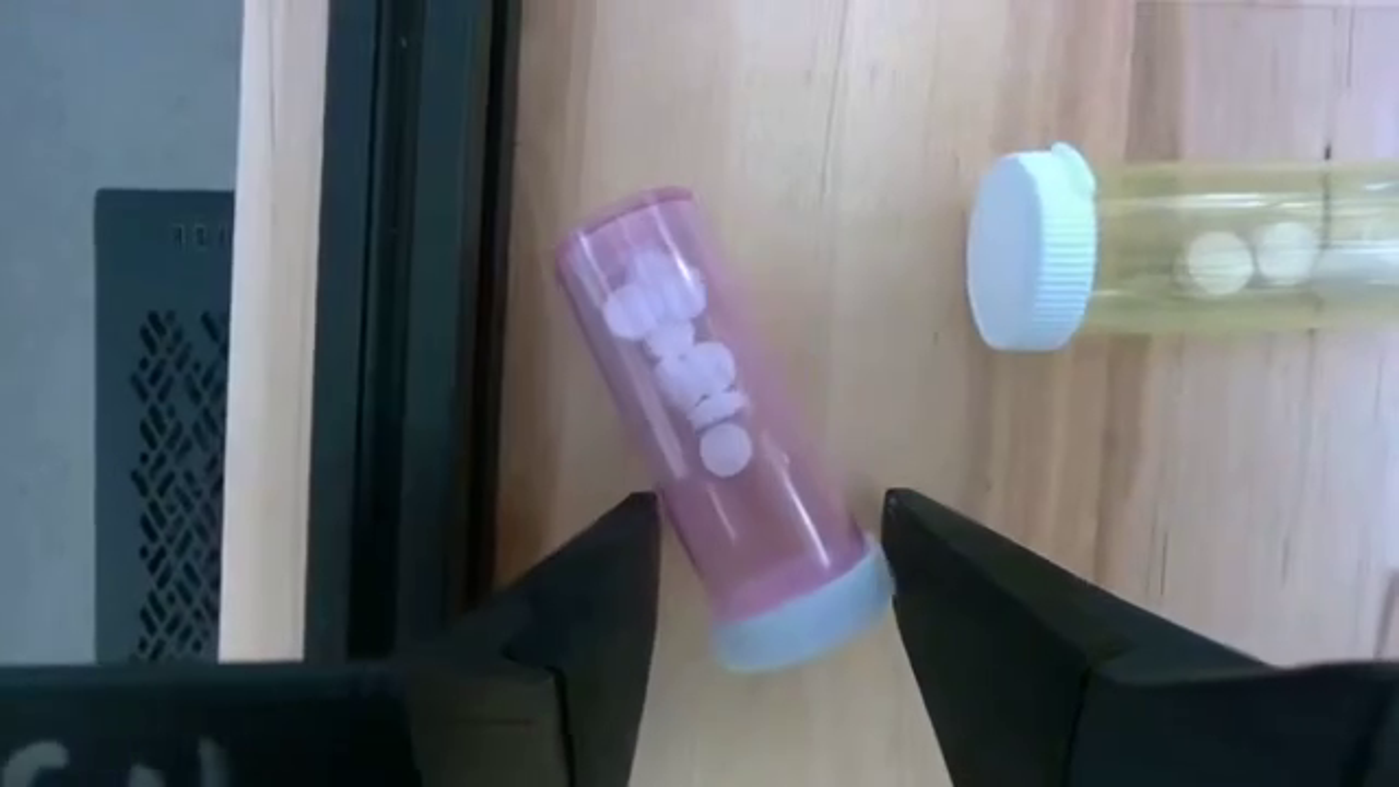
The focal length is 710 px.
Prompt: How long is the white cap @ (1032, 239) in actual size, in inches? Number only.
Response: 1.0

Prompt: Estimate the distance that separates the white cap @ (1032, 239) and the white-capped yellow bottle @ (1129, 248). Give it in inches. Number only.
Response: 1.2

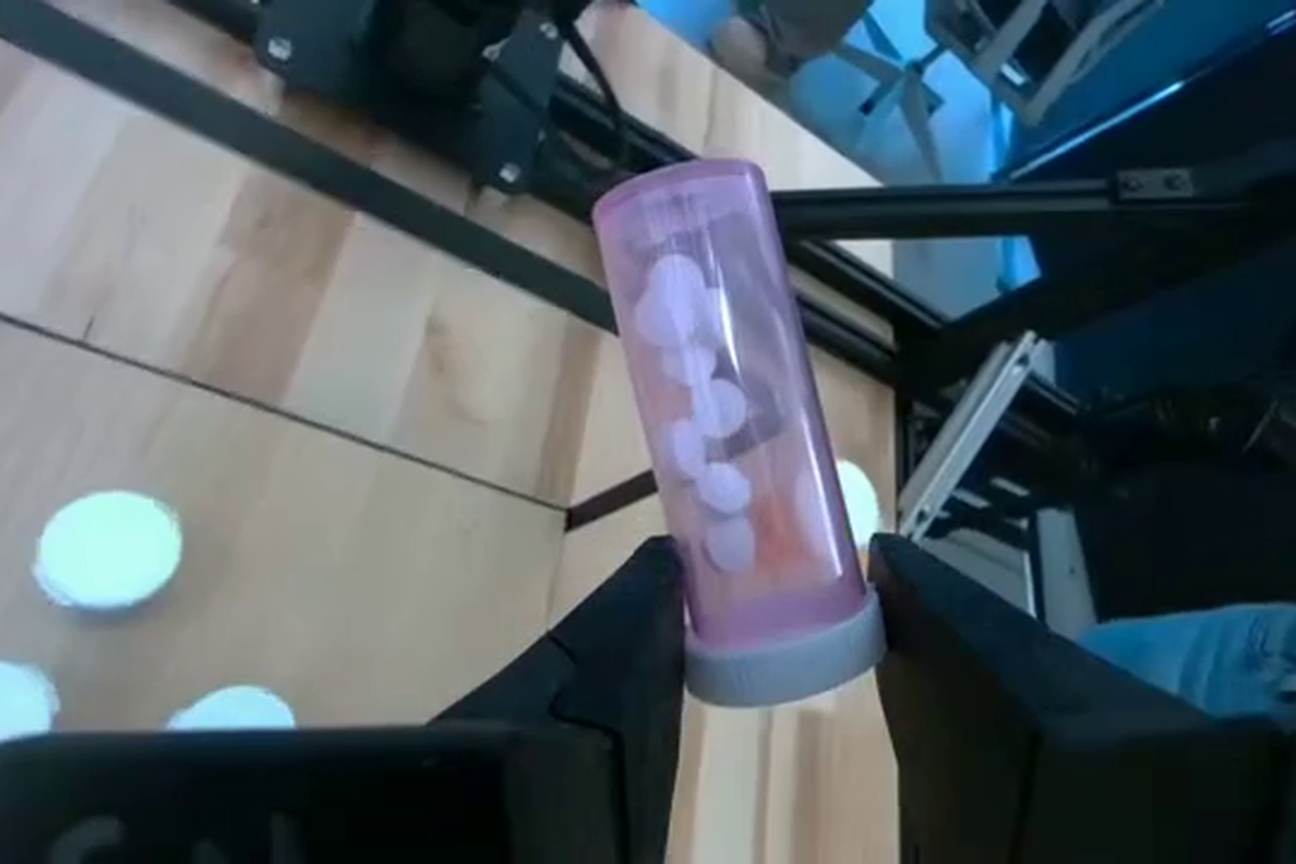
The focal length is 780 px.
Prompt: How long is the pink bottle in actual size, in inches? Number only.
Response: 2.6

Prompt: Estimate the distance that separates the white cap @ (747, 675) and the pink bottle @ (783, 639). Give it in inches. Number only.
Response: 0.2

